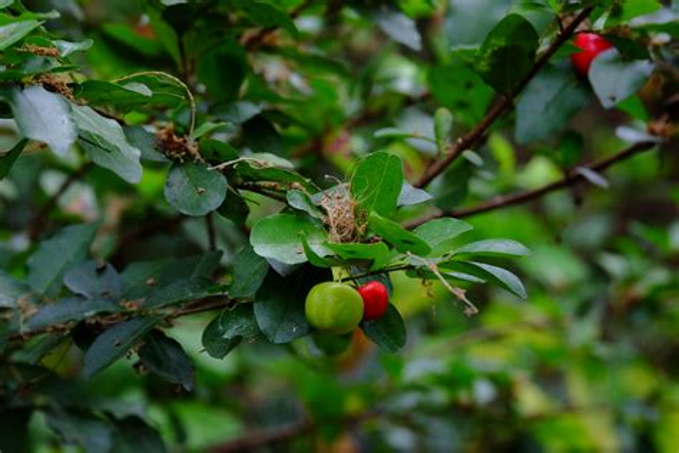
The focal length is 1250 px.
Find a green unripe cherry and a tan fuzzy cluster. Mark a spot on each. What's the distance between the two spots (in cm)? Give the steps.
Green unripe cherry: pixel (334, 307), depth ≈ 38.9 cm
Tan fuzzy cluster: pixel (341, 215), depth ≈ 40.2 cm
Offset across the image ≈ 2.9 cm
Depth offset = 40.2 - 38.9 = 1.3 cm
Distance = √(offset across the image² + depth offset²) = √(2.9² + 1.3²) = 3.2 cm
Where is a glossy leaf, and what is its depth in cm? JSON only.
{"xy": [115, 343], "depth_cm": 43.0}
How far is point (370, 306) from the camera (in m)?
0.405
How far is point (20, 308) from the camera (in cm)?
46.8
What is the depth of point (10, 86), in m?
0.379
